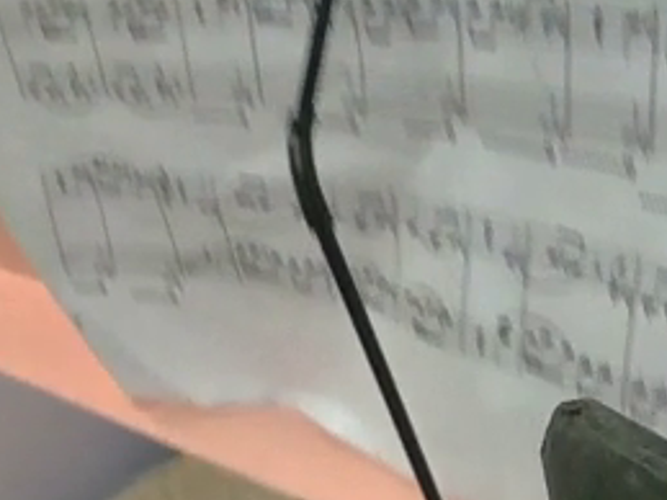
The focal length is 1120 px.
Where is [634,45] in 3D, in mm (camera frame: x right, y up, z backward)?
(45, 31, -175)

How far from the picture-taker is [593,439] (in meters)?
0.135

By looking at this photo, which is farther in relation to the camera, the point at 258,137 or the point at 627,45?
the point at 258,137

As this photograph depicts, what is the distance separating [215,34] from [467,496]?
107mm

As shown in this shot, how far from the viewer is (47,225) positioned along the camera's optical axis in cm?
26.9

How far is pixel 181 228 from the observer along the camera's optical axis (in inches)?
10.02

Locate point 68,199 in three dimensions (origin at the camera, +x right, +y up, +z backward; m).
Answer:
(-0.064, 0.012, -0.264)

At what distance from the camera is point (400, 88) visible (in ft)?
0.686

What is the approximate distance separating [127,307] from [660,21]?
150mm

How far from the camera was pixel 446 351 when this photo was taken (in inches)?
8.81

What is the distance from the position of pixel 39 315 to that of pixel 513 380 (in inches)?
6.44

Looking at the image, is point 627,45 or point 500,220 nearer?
point 627,45

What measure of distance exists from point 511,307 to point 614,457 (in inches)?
3.29

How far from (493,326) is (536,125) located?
0.041 metres

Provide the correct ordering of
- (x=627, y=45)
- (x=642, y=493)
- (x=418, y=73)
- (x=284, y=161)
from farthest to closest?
(x=284, y=161), (x=418, y=73), (x=627, y=45), (x=642, y=493)

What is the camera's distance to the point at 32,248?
0.895 feet

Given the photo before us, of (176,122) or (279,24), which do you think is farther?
(176,122)

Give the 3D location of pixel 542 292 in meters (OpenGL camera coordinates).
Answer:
(0.037, -0.008, -0.204)

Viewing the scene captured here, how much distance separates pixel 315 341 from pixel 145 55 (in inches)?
2.88

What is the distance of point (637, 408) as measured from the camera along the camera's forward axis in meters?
0.197

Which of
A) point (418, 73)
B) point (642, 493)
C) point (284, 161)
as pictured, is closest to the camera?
point (642, 493)

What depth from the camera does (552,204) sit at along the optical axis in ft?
0.645

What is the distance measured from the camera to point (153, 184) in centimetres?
25.1
